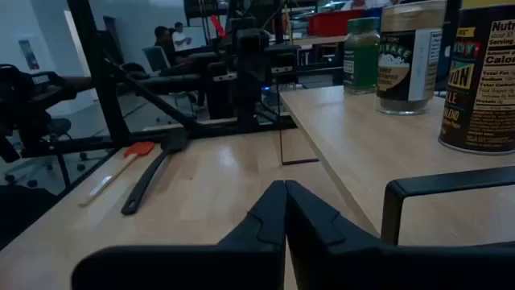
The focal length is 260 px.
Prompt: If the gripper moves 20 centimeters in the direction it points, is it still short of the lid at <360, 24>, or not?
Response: Yes

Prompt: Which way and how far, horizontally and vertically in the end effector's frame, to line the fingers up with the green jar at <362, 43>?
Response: Right: 14.0 centimeters and up: 6.3 centimeters

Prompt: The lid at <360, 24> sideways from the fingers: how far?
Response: Right: 13.4 centimeters

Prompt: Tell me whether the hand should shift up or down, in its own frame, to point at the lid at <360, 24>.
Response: Up

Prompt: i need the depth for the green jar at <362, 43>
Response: About 38.6 centimeters

